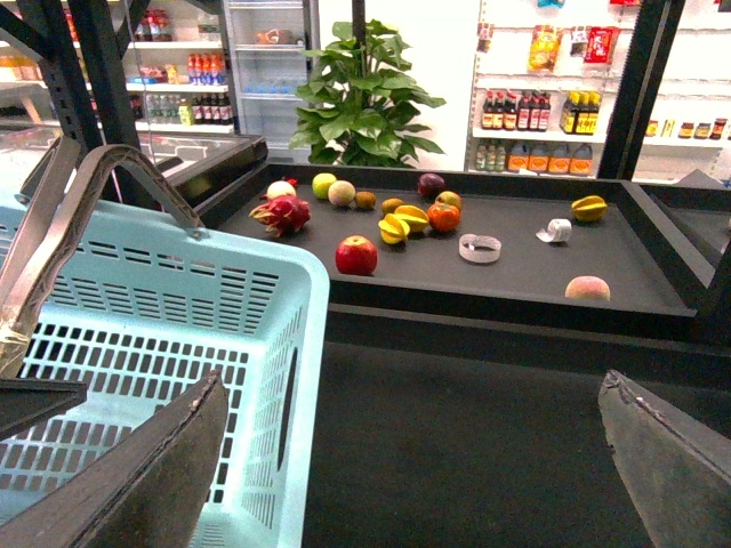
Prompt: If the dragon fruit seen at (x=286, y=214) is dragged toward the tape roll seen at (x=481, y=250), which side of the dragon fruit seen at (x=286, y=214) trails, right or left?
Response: left

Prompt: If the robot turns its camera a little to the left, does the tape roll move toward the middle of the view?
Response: no

